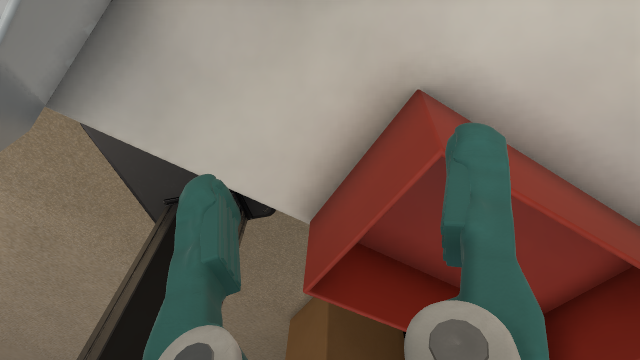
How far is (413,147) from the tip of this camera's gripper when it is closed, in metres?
0.140

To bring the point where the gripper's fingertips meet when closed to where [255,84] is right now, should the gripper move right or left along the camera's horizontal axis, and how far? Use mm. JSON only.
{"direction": "left", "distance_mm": 58}

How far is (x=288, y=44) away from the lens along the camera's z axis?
27.0 cm

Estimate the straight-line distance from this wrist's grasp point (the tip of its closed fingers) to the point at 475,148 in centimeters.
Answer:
4.6

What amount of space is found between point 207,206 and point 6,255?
2.138m

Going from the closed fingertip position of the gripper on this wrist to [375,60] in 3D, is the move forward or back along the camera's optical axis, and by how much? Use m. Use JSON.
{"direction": "forward", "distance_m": 0.151}

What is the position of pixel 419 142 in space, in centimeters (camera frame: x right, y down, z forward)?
(6.8, -2.6, 24.3)

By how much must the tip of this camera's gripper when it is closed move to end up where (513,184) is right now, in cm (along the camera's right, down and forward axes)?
(12.6, 0.5, 11.7)

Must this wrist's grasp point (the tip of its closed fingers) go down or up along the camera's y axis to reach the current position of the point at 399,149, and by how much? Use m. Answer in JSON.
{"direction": "up", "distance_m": 0.021}

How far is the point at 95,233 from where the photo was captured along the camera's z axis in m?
1.536

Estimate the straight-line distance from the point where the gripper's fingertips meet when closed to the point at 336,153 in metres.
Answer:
0.207

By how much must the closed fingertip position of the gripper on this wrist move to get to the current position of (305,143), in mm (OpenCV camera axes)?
(-18, -32, 201)

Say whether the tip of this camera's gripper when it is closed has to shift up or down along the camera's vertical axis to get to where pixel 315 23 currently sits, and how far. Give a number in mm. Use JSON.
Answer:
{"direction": "up", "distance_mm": 112}

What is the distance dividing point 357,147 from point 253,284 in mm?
1519

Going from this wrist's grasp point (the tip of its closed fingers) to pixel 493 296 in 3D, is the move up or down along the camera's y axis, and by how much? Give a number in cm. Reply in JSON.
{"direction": "down", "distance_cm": 2.3}

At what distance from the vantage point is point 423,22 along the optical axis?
255 mm

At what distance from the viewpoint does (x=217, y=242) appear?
0.323ft

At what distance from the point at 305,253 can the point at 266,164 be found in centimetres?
124.9

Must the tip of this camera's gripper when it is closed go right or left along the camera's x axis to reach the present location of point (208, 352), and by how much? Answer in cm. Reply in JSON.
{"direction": "left", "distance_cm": 2.7}

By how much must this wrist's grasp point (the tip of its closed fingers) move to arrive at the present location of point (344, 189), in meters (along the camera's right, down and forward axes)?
(0.018, 0.011, 0.210)
